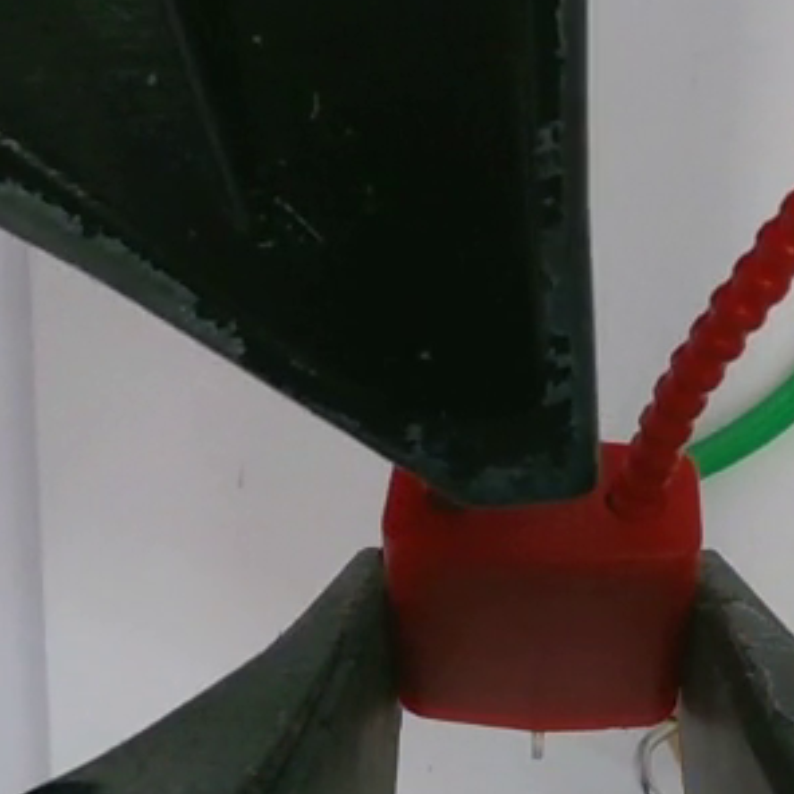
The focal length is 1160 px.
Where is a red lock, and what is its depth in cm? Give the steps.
Location: (537, 588)
Edge pixels: (393, 603), (696, 580)
Size in the image = √((696 − 393)² + (603 − 580)²) = 304 px
Physical size ≈ 3.2 cm
Depth = focal length × physical size ÷ size in the image = 1160 × 3.2 ÷ 304 = 12.2 cm
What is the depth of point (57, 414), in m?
0.615
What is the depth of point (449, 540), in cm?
11.9
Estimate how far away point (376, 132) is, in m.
0.078
